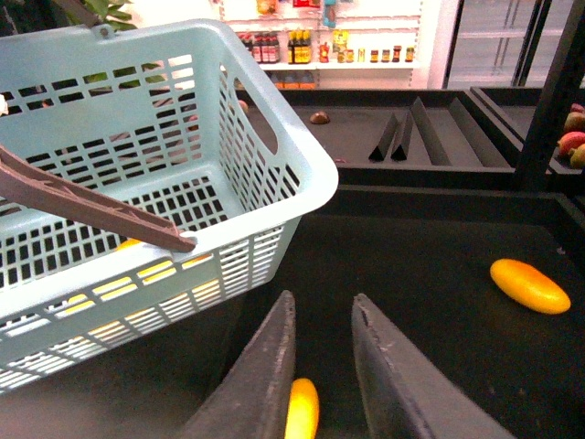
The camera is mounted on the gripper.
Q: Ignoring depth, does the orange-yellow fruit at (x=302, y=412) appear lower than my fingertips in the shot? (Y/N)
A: Y.
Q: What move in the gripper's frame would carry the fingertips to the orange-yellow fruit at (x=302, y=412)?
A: 0.1 inches right, 13.6 inches down and 7.4 inches forward.
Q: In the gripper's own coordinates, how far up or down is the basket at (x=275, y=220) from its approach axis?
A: 2.0 inches down.
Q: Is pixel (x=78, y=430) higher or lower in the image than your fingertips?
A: Lower.
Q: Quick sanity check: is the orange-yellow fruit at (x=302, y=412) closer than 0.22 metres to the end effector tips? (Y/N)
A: N.
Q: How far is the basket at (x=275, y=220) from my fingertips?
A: 5.9 inches.
